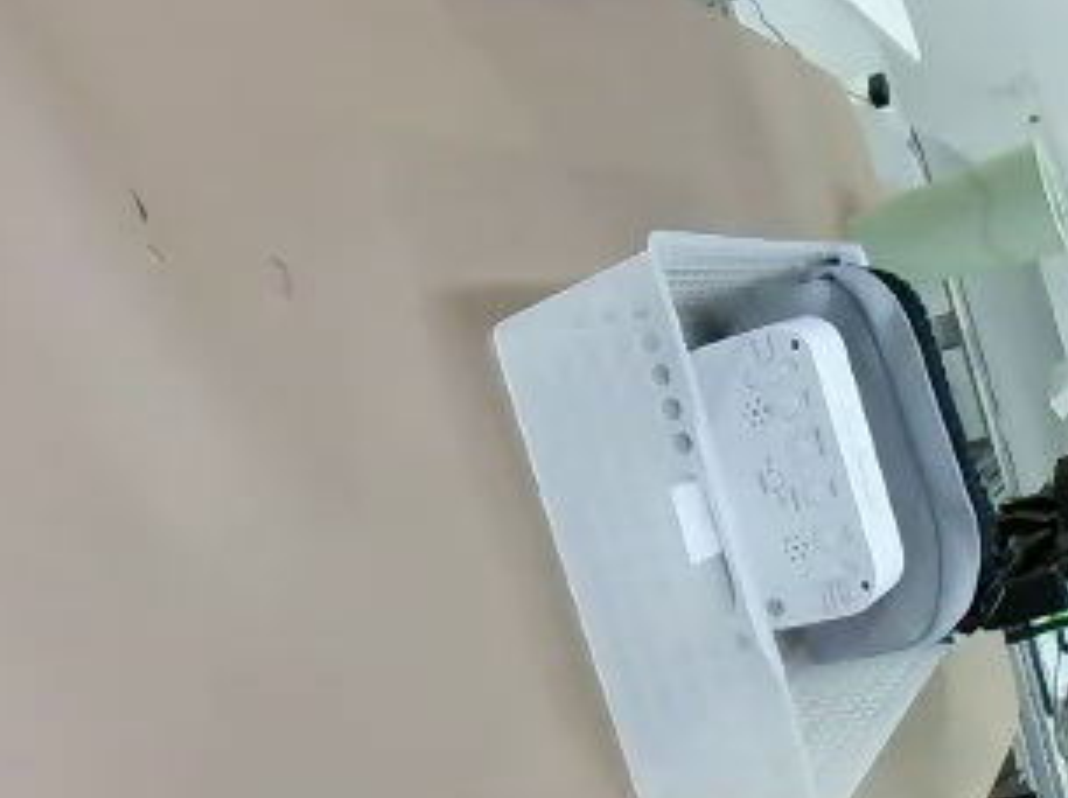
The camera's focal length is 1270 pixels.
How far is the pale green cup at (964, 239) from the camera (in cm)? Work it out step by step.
Real size ≈ 7.5 cm
Edge pixels: (942, 179), (978, 274)
Size in pixels = sqrt((978 - 942)^2 + (274 - 179)^2) = 102 px
Distance from the camera = focal length * real size / size in pixels = 1270 * 7.5 / 102 = 93.4 cm
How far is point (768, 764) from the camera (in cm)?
43.7
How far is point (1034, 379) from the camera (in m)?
2.063
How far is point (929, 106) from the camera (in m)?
3.128
